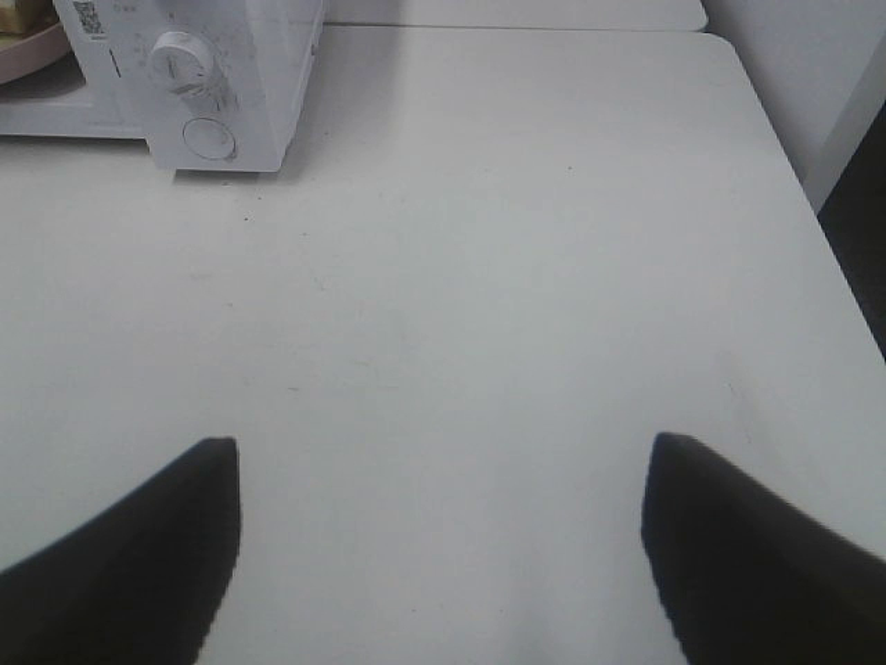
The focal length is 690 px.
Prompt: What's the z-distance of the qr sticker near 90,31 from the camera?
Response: Estimated at 43.7 cm.

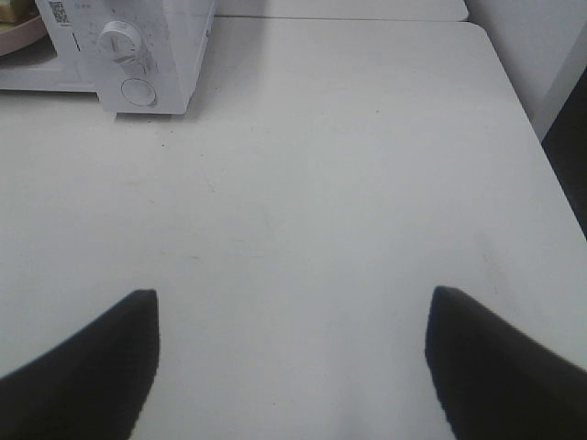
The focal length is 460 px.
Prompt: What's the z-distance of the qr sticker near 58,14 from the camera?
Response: Estimated at 43.2 cm.

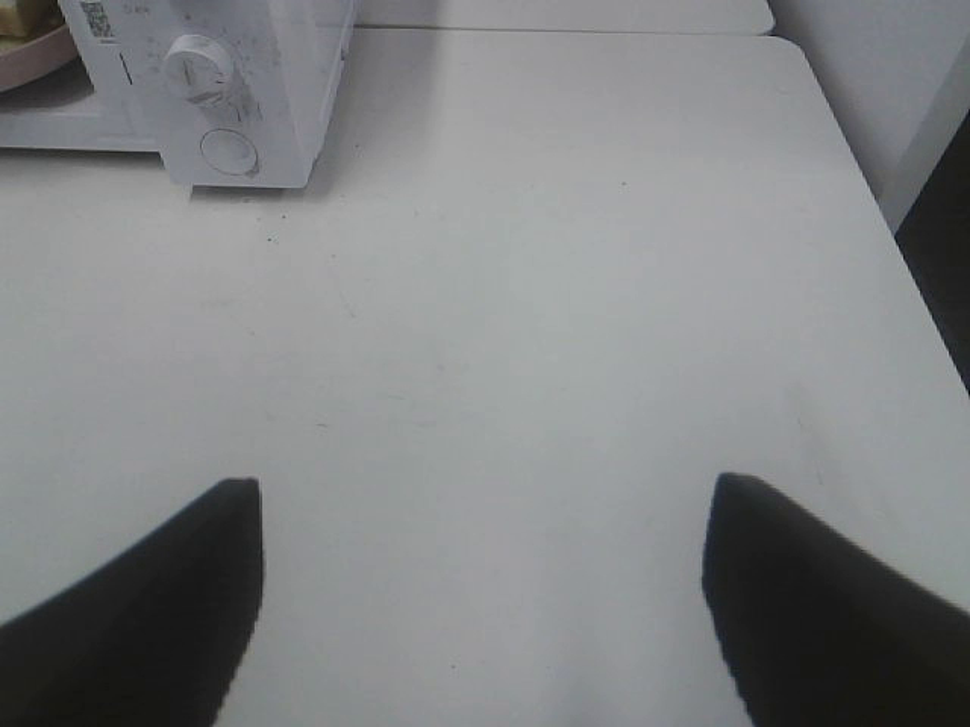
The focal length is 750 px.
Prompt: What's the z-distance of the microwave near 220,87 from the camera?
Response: Estimated at 44.3 cm.

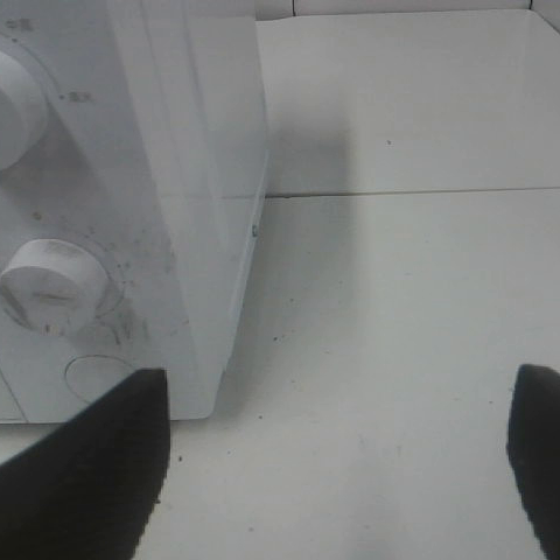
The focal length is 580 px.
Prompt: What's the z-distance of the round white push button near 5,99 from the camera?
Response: Estimated at 18.1 cm.

